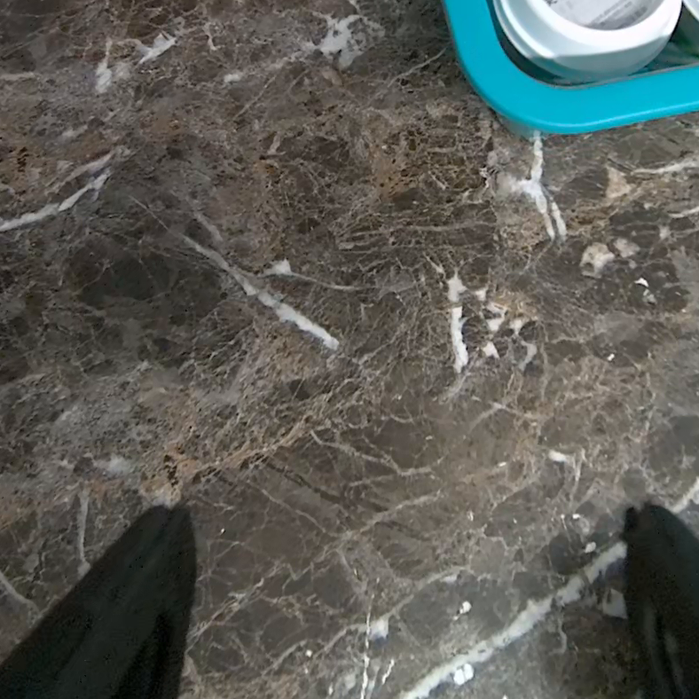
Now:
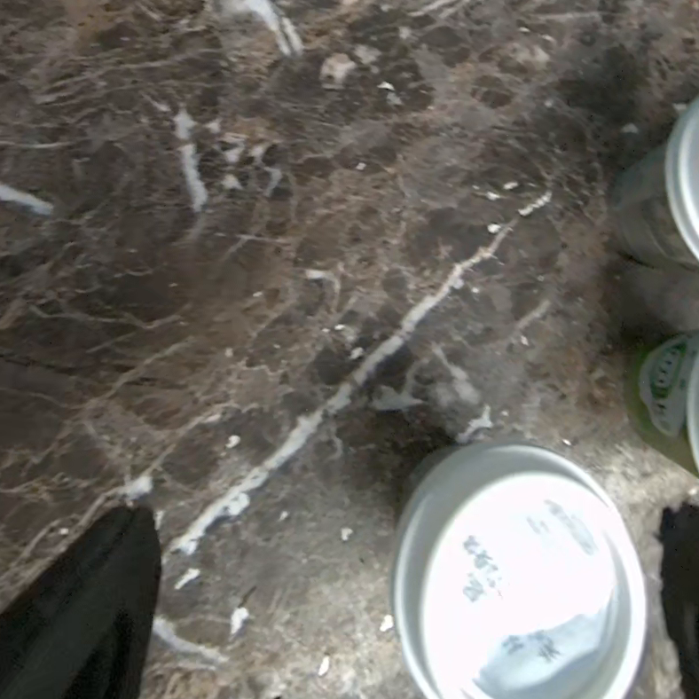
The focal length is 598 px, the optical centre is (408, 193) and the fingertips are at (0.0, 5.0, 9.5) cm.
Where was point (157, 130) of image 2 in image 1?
[432, 290]
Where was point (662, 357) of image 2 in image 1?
out of view
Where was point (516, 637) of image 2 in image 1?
out of view
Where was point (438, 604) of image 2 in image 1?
out of view
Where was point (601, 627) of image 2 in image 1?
out of view
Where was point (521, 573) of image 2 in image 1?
out of view
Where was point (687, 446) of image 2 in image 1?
out of view
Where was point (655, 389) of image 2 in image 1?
out of view
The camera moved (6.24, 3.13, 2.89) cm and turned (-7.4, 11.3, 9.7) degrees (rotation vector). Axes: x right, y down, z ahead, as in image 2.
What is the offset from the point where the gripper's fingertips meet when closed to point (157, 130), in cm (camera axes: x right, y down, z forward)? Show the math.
In image 1: (432, 290)
Lens distortion: small
Without the rotation = (432, 290) rotated by (7.4, -11.3, -9.7) degrees = (324, 217)
Disparity in x = 324 - 157 = 167 px
Pixels from centre = 324 - 408 = -84 px
Depth = (focal length × move right - pixels from centre × move ahead) / disparity = (598 × 6.24 - (-84) × 2.89) / 167 = (3731.52 - (-242.76)) / 167 = 3974.28 / 167 = 23.8 cm
Right of the camera ≈ -10.0 cm
Down from the camera ≈ -2.3 cm
Offset = (right, down, depth) - fingertips = (-10.0, -2.3, 23.8) - (0.0, 5.0, 9.5) = (-10.0, -7.3, 14.3) cm
Between the fingers? no
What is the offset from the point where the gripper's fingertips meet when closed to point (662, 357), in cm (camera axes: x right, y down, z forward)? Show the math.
In image 1: out of view, so can't triangulate
Depth ≈ 23.1 cm
Right of the camera ≈ 9.8 cm
Down from the camera ≈ 6.0 cm
Offset = (right, down, depth) - fingertips = (9.8, 6.0, 23.1) - (0.0, 5.0, 9.5) = (9.8, 1.0, 13.6) cm
Between the fingers? no
